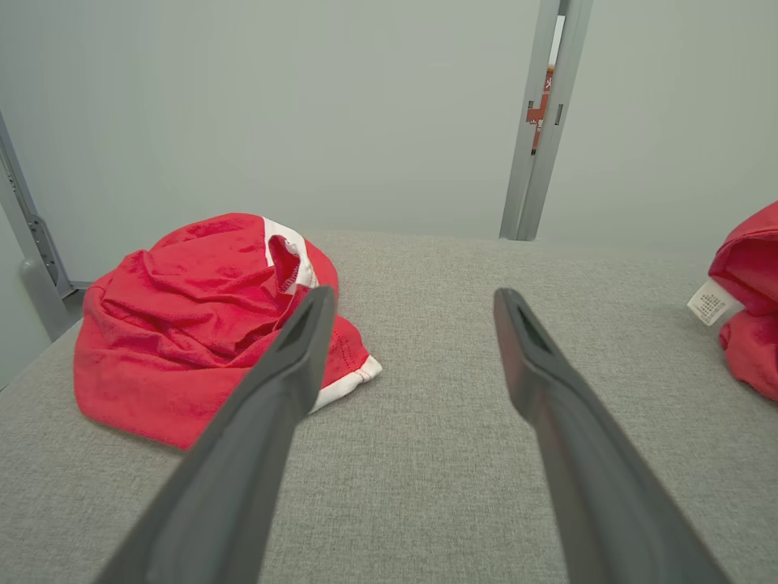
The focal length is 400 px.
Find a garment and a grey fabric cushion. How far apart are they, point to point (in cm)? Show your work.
Garment: pixel (191, 307), depth ≈ 28.9 cm
Grey fabric cushion: pixel (414, 500), depth ≈ 20.2 cm
Difference in the image plane ≈ 18.5 cm
Depth difference = 28.9 − 20.2 = 8.7 cm
Distance = √(difference in the image plane² + depth difference²) = √(18.5² + 8.7²) = 20.4 cm
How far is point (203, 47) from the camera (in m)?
0.647
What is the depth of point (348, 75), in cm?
66.5
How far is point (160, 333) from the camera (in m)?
0.274
